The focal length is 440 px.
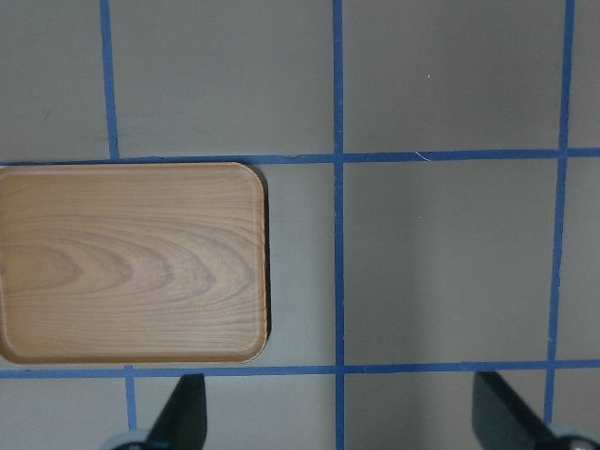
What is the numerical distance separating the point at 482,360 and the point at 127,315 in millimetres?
409

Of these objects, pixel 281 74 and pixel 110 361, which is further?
pixel 110 361

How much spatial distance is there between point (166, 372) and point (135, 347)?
0.152 feet

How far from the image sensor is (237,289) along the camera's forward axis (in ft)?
1.620

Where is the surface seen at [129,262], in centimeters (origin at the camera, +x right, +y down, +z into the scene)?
(-19.1, 4.2, 49.2)

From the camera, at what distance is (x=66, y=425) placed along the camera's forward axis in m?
0.516

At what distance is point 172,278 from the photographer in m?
0.493

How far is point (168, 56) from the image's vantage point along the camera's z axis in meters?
0.468

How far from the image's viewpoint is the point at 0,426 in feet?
1.694

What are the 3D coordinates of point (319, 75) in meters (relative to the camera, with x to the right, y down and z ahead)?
(0.021, -0.160, 0.470)

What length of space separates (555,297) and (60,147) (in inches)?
22.65

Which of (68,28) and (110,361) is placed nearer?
(68,28)

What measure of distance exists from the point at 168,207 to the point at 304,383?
0.829 ft

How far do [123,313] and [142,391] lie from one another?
0.096 m

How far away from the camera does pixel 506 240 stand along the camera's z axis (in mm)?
488

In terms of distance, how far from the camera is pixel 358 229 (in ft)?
1.601

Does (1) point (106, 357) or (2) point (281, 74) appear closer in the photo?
(2) point (281, 74)

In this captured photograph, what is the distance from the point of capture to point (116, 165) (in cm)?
48.1

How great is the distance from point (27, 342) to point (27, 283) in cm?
6.9

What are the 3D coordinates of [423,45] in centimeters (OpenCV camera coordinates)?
(13.1, -19.1, 46.6)

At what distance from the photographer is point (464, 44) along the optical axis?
1.526ft
